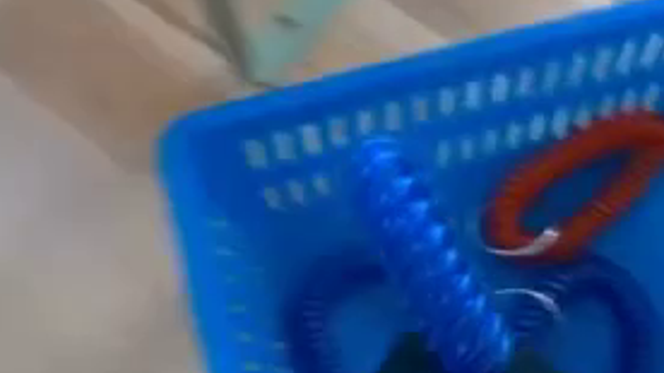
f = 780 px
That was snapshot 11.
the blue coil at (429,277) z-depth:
9.7 centimetres
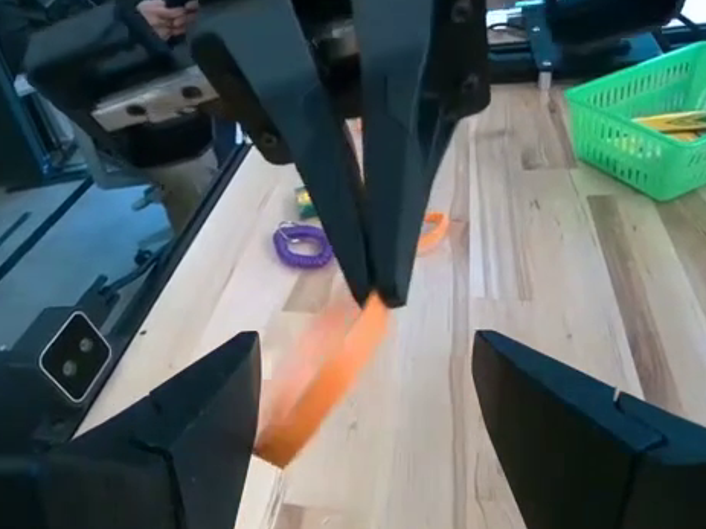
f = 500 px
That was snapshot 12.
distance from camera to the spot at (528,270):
33.8 centimetres
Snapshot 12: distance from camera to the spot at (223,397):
7.5 centimetres
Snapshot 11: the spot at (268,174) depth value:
19.9 centimetres
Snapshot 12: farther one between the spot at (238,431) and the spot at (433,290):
The spot at (433,290)
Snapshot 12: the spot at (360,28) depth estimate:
11.3 centimetres
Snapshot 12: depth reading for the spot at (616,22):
15.1 centimetres
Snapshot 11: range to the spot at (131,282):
22.9 centimetres
